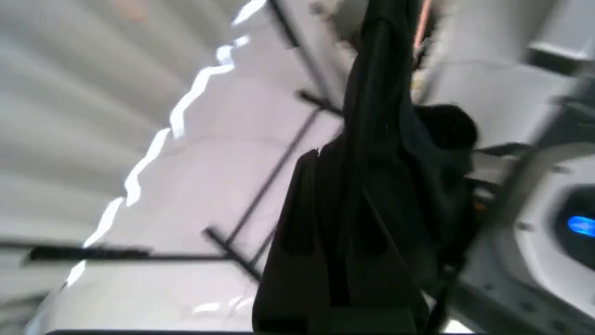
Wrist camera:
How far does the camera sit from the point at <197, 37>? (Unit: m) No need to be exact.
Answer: approx. 1.37 m
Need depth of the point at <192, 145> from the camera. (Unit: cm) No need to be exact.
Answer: approx. 145 cm
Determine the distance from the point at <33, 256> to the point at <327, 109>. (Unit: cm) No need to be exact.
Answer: approx. 101 cm
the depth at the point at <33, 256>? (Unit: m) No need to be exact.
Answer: approx. 0.56 m
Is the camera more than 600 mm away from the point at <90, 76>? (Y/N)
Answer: Y
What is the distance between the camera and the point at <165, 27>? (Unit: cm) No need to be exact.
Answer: approx. 125 cm
